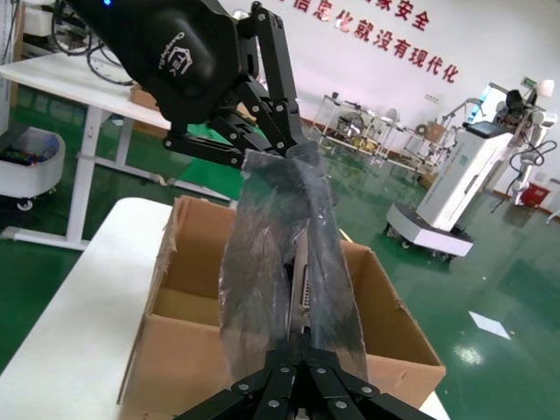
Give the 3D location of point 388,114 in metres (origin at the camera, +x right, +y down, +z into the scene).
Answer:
(1.811, -1.597, 6.015)

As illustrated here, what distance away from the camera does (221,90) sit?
0.227m

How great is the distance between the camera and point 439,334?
2154mm

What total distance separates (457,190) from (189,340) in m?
3.004

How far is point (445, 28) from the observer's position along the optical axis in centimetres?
551.6

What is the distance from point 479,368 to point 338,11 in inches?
203.90

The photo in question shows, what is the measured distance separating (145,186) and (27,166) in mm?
803

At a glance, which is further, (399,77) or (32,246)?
(399,77)

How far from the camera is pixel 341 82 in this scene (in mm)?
5798

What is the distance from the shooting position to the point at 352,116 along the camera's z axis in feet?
19.155

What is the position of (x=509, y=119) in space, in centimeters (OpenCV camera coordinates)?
(195.1, -76.5, 303.7)

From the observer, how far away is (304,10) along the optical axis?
5.377 m

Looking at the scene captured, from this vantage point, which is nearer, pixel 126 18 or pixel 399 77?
pixel 126 18

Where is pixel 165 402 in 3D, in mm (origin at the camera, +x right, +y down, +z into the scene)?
(-113, 190, 352)

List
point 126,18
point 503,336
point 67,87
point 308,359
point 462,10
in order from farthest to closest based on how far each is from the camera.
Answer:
point 462,10
point 503,336
point 67,87
point 126,18
point 308,359

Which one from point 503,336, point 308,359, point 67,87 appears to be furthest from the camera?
point 503,336

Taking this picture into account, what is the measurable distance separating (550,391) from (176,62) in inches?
105.51

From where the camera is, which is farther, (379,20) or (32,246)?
(379,20)

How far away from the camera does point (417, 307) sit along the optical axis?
233.7 centimetres

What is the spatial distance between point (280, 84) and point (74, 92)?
1394mm

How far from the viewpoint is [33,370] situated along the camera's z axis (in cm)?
39.8

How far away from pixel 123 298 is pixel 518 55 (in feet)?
22.814

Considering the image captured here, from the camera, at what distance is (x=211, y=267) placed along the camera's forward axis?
1.889 feet
